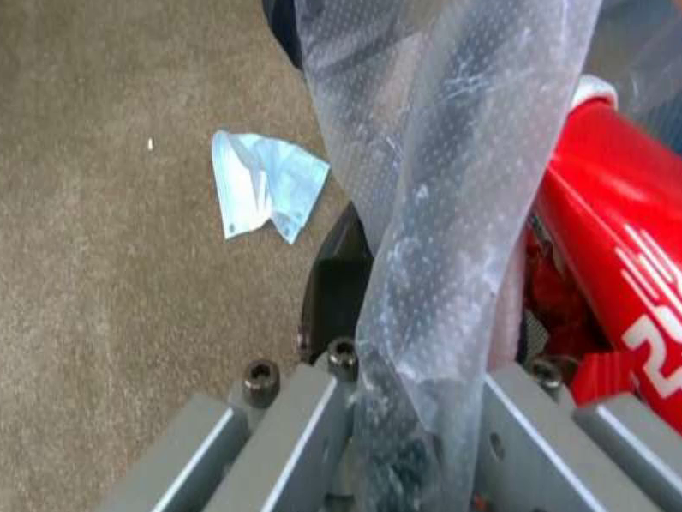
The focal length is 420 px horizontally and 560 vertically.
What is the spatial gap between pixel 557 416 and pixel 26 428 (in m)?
0.454

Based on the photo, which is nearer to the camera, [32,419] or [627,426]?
[627,426]

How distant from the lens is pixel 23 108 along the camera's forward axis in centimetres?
47.4

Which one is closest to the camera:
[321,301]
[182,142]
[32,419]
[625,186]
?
[625,186]

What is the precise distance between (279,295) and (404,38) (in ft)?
1.141

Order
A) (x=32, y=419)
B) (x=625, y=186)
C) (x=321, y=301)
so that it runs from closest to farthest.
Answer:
(x=625, y=186)
(x=321, y=301)
(x=32, y=419)

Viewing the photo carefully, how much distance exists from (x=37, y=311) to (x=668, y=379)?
49.0cm

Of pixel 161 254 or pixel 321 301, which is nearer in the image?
pixel 321 301

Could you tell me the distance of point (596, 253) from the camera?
3.86 inches

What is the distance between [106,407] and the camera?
386 mm

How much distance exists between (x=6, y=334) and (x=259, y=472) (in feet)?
1.498

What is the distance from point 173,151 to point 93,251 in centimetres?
11.8

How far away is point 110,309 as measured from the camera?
1.359 ft

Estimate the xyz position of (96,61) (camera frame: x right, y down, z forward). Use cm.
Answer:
(-30.2, -18.0, 50.3)

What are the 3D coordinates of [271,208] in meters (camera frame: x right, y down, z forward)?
(-0.074, -0.037, 0.442)

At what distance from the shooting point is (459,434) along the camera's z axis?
88 mm

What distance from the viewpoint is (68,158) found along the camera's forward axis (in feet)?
1.509

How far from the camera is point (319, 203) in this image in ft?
1.538

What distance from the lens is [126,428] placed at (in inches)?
15.08

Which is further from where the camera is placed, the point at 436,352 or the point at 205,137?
the point at 205,137

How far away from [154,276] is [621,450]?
0.429 m

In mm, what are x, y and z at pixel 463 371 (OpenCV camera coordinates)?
(25, 18, 87)

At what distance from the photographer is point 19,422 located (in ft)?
1.232
